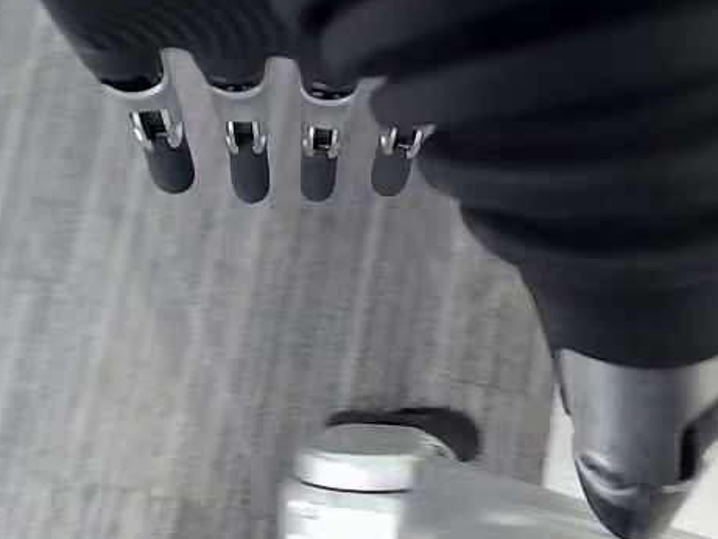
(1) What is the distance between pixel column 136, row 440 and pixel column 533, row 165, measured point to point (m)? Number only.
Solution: 0.62
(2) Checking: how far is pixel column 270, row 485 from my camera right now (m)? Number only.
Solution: 0.58
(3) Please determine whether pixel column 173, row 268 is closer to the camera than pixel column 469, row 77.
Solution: no
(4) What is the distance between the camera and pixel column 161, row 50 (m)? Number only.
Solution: 0.09
